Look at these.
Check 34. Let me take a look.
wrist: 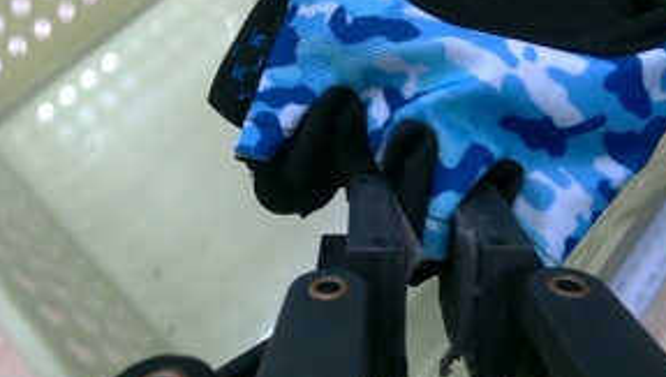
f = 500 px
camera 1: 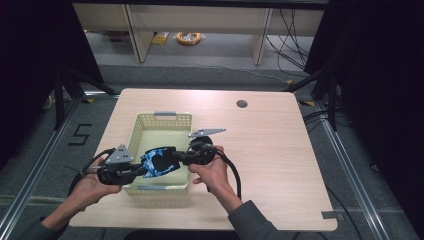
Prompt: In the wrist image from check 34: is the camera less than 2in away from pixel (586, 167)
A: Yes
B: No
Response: B

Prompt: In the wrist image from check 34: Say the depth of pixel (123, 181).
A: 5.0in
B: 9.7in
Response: B

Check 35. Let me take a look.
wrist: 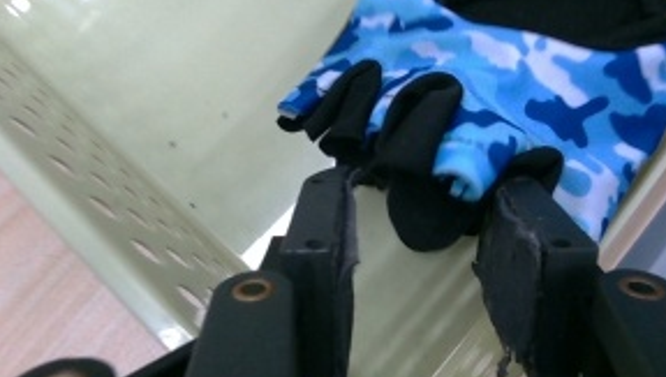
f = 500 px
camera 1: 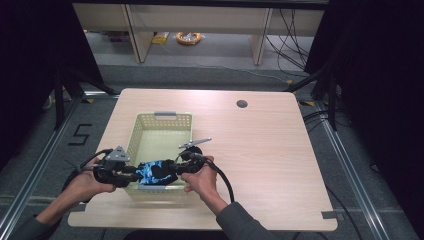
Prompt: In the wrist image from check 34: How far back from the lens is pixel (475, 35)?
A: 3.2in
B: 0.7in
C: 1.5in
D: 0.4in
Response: A

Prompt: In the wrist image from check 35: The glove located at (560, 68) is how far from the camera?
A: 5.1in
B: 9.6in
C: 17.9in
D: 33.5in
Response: A

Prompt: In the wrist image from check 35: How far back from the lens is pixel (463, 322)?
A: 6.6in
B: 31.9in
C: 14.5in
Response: A

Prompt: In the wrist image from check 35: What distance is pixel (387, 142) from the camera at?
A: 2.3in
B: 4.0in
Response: B

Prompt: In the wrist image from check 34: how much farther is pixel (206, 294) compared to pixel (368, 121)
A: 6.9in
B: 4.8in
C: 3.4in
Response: B

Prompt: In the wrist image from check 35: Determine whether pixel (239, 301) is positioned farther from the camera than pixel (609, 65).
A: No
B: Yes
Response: A

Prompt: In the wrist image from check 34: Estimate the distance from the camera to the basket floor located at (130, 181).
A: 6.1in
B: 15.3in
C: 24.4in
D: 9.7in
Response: D

